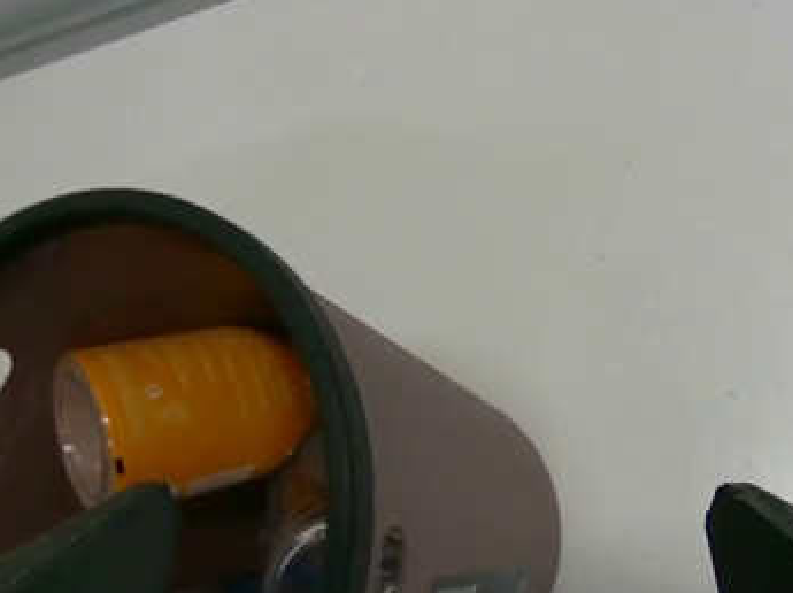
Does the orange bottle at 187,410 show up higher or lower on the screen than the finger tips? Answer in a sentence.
In the camera image, the orange bottle at 187,410 appears higher than the finger tips.
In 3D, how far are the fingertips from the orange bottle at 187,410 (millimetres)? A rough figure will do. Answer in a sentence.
The orange bottle at 187,410 is located 200 mm from the end effector's fingertips.
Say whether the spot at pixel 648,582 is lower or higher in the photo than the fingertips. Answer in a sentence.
In the photo, the spot at pixel 648,582 appears lower than the fingertips.
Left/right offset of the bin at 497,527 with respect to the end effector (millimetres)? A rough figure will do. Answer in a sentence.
Measured sideways from the fingers, the position of the bin at 497,527 is 20 mm to the right.
